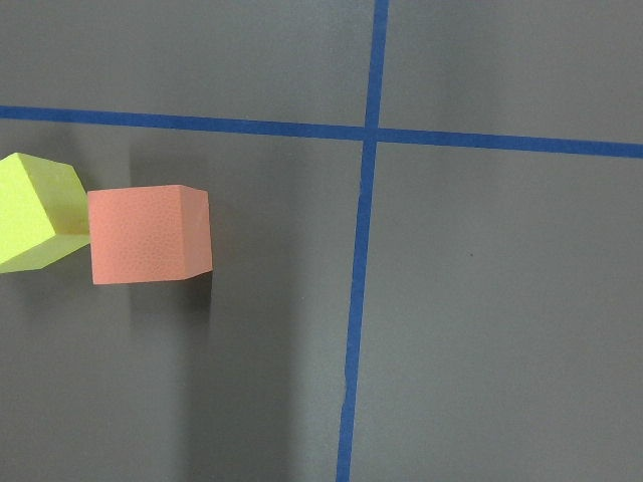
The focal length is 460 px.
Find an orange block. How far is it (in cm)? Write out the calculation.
Location: (149, 234)
Endpoints: (90, 238), (210, 230)
Size in the image = √((210 − 90)² + (238 − 230)²) = 120 px
True size ≈ 8.1 cm
Distance from the camera = focal length × true size / size in the image = 460 × 8.1 / 120 = 31.1 cm
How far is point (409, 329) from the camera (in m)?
0.35
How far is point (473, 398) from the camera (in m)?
0.35
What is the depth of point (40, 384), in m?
0.37
